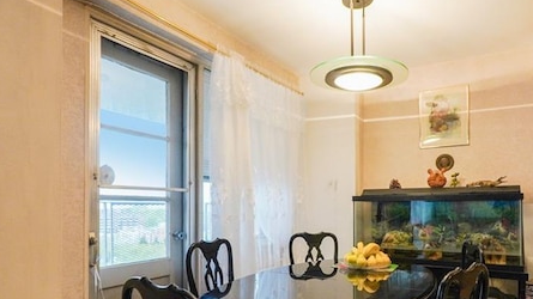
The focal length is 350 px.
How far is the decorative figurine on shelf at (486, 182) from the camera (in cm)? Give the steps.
Edge pixels: (466, 186), (505, 180)
Real size ≈ 32.8 cm
Size in pixels = √((505 − 466)² + (186 − 180)²) = 39 px
Depth = focal length × real size / size in pixels = 350 × 32.8 / 39 = 294.4 cm
